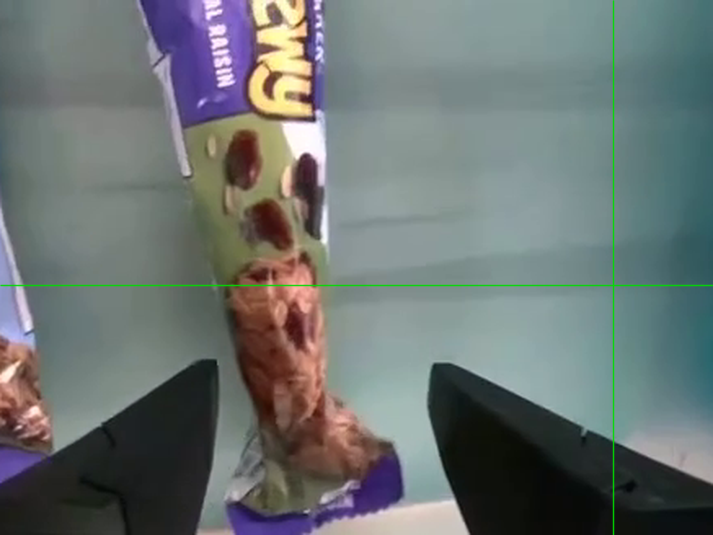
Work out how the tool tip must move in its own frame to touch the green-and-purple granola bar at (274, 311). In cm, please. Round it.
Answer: left 1, up 2, back 0
